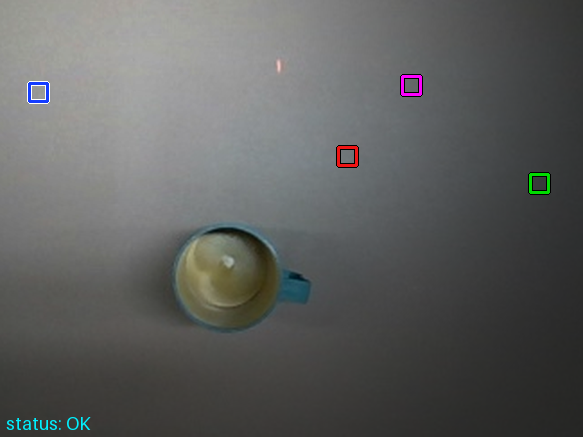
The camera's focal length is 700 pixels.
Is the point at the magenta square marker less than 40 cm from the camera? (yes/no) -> no
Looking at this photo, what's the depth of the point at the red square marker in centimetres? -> about 62.0 cm
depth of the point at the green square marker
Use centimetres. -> about 63.5 cm
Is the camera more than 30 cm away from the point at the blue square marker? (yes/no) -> yes
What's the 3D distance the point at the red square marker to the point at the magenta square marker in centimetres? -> about 8.6 cm
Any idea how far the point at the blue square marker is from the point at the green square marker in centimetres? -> about 45.2 cm
